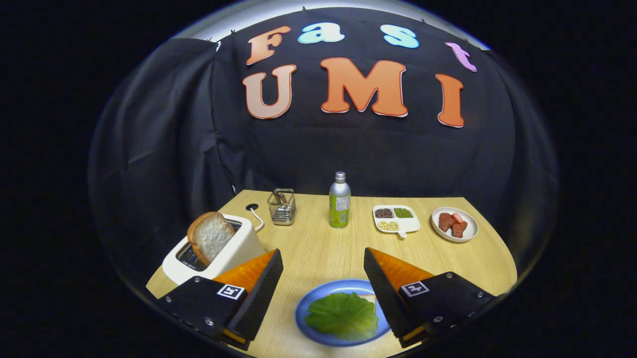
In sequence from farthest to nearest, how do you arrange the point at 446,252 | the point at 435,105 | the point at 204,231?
the point at 435,105
the point at 446,252
the point at 204,231

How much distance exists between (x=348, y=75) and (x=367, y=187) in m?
0.59

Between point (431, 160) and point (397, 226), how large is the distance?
412 mm

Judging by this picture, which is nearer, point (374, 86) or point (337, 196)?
point (337, 196)

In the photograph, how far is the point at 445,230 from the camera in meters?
0.41

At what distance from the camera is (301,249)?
0.41m

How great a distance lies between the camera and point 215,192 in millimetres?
866

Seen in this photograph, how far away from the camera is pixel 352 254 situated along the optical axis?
389 mm

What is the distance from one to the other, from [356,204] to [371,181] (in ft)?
0.55

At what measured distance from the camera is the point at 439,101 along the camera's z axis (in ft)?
1.55

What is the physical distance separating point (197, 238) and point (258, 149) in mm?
753

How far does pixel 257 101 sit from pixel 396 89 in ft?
2.18

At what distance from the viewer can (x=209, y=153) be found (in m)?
0.77

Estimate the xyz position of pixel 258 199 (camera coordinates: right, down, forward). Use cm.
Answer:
(-29.2, 7.2, 69.0)

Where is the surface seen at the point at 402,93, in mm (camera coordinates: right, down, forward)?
(325, -436, 507)

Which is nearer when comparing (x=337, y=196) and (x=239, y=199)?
(x=337, y=196)

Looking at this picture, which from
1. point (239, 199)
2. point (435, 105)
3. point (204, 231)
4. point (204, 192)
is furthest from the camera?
point (204, 192)

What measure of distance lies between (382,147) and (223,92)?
3.149ft

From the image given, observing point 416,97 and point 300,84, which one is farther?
point 300,84

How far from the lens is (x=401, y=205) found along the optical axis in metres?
0.61

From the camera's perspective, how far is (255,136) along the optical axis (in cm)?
80.2

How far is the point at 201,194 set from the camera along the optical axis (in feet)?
2.50

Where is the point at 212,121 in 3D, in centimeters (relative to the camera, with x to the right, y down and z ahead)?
(-66.2, -44.5, 73.9)
